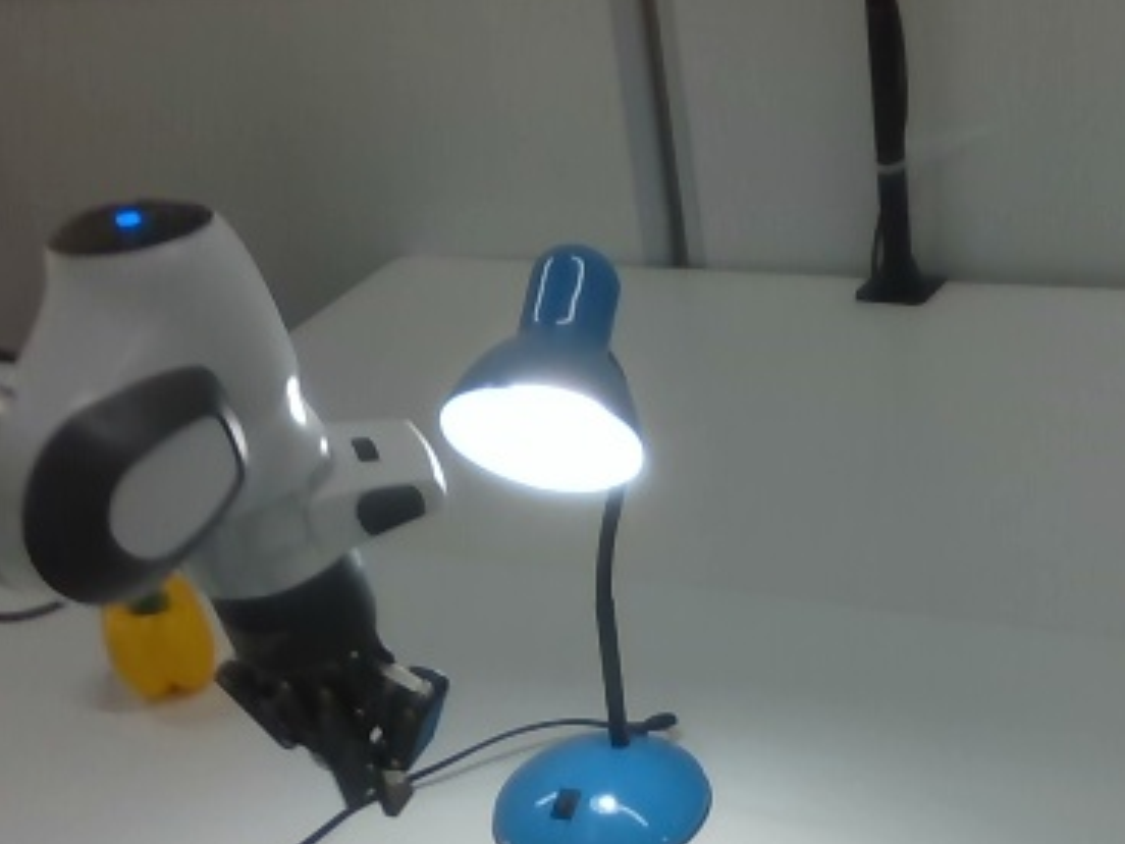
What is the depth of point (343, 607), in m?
0.90
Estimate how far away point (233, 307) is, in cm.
78.8
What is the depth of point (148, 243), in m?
0.76
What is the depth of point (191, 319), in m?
0.77
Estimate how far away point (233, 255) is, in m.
0.79
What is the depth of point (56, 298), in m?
0.76
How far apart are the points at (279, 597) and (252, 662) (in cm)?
4.4
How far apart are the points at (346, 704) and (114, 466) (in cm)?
23.6
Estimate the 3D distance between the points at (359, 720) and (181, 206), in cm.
28.9
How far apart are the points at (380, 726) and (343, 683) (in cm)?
4.3
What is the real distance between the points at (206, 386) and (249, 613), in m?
0.14
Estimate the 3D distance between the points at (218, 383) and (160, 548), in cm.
7.9
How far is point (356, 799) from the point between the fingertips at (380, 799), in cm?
1.3
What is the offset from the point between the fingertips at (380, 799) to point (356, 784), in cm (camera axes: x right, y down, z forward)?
-1.2, -0.9, -0.5
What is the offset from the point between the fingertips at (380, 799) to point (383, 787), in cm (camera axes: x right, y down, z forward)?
0.6, -0.9, -2.9
